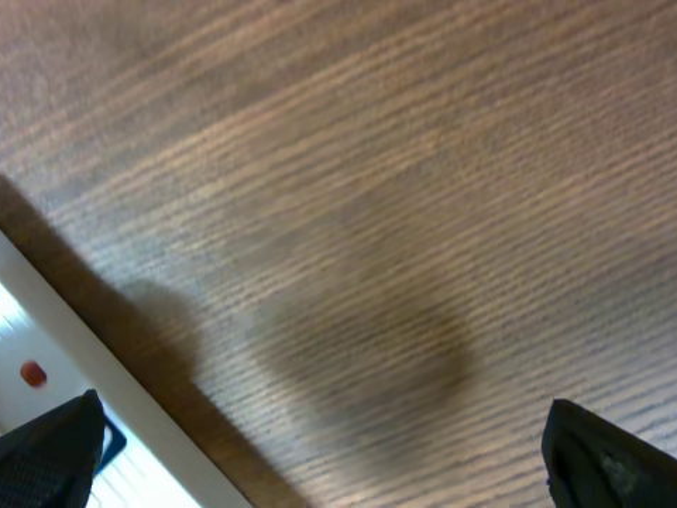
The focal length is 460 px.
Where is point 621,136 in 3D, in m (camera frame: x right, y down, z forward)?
(0.072, -0.030, 0.118)

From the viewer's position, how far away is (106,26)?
0.140 m

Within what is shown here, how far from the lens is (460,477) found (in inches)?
4.80

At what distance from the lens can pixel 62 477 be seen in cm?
8.0

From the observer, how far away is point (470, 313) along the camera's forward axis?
0.122m

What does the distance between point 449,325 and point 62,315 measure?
0.111 metres

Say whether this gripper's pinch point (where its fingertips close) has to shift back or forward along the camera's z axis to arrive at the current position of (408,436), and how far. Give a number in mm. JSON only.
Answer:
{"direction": "forward", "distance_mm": 29}

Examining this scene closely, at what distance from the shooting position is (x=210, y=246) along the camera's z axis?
0.437ft

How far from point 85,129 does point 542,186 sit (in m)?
0.136

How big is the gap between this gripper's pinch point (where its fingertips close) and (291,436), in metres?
0.039

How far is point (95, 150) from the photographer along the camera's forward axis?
139 mm

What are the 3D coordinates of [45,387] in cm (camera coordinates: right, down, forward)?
(-7.7, 3.5, 11.7)

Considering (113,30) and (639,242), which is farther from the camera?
(113,30)

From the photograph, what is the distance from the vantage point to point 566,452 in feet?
0.288

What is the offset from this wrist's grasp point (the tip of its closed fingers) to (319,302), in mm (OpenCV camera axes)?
(-2, -21, 33)

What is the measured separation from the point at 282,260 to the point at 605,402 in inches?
3.62

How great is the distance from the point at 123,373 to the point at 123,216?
47mm

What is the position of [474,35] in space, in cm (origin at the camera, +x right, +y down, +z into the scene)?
(3.7, -5.9, 12.4)

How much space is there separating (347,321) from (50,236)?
9.8 centimetres

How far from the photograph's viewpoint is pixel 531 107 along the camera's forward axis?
0.122 meters

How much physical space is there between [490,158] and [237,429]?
0.338 ft

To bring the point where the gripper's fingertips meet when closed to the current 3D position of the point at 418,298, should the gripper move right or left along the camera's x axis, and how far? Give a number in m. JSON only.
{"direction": "right", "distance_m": 0.025}

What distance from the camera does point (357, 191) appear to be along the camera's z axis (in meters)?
0.127
